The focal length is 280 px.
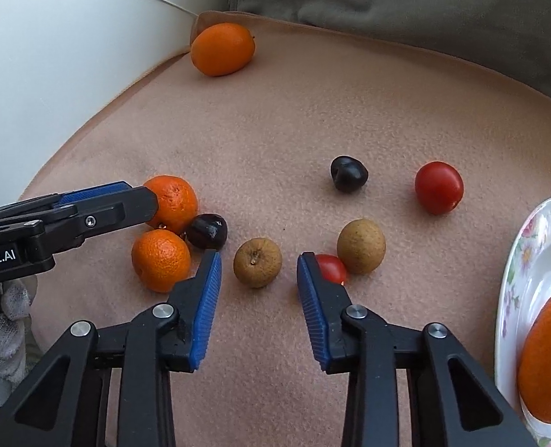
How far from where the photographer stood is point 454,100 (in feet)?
0.666

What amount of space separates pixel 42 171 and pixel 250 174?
0.280 metres

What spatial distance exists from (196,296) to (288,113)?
188 mm

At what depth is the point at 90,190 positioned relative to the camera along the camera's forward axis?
0.156 metres

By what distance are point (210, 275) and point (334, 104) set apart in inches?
7.56

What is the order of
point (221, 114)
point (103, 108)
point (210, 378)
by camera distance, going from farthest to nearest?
1. point (103, 108)
2. point (221, 114)
3. point (210, 378)

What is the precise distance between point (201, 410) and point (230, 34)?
1.104ft

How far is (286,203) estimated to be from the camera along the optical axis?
0.182m

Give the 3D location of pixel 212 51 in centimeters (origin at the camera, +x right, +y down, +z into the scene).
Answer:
(-6.7, -18.9, 25.8)

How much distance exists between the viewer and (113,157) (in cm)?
24.0

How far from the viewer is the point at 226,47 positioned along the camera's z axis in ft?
0.842

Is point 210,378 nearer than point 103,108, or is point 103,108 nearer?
point 210,378

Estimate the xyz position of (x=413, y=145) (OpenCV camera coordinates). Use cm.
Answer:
(10.7, -5.6, 18.8)

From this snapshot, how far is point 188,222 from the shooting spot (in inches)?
6.64

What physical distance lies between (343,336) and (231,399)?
3.29 inches

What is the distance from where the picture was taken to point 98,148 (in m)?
0.255

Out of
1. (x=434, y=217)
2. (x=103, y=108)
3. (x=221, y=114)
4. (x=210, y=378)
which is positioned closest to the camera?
(x=210, y=378)

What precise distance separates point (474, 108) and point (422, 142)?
0.085m

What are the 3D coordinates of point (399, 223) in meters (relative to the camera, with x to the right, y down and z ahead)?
(0.077, 0.002, 0.161)

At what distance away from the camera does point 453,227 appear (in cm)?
15.1

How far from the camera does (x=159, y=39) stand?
305 mm
